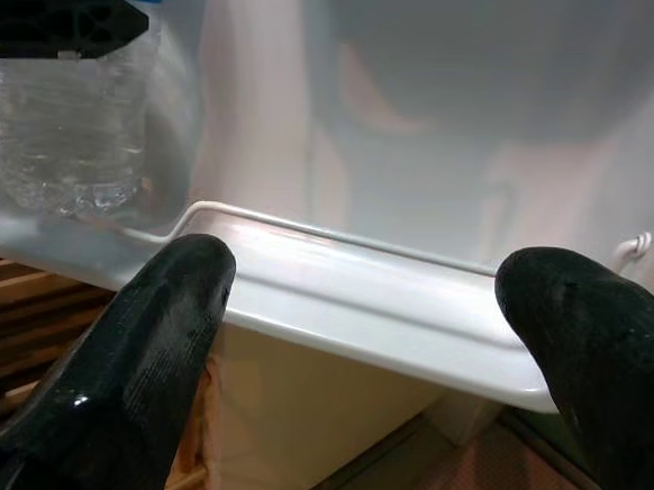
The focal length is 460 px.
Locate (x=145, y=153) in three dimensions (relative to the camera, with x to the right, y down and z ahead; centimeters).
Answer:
(-8.8, -4.4, 21.9)

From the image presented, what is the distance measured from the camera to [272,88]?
8.89 inches

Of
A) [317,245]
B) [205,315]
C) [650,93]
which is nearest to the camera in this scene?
[205,315]

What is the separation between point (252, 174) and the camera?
246mm

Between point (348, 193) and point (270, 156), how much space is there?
46 millimetres

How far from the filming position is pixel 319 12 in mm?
208

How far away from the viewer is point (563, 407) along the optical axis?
78mm

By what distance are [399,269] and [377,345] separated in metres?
0.047

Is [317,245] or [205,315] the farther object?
[317,245]

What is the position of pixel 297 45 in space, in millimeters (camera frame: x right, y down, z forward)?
(-14, -96, 215)

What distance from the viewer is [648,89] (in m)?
0.175

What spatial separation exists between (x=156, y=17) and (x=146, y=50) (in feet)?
0.047

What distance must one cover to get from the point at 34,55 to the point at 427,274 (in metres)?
0.181

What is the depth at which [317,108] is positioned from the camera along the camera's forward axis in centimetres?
22.7

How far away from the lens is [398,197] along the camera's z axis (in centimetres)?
23.5

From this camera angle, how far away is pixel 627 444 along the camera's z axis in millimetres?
63

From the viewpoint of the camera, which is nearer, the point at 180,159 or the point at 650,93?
the point at 650,93

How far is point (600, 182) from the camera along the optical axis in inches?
7.70

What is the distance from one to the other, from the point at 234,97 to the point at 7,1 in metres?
0.106

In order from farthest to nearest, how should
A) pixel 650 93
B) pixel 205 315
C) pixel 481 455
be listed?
pixel 481 455, pixel 650 93, pixel 205 315

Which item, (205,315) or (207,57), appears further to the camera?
(207,57)

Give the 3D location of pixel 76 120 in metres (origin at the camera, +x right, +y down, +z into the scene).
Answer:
(-0.103, -0.051, 0.187)
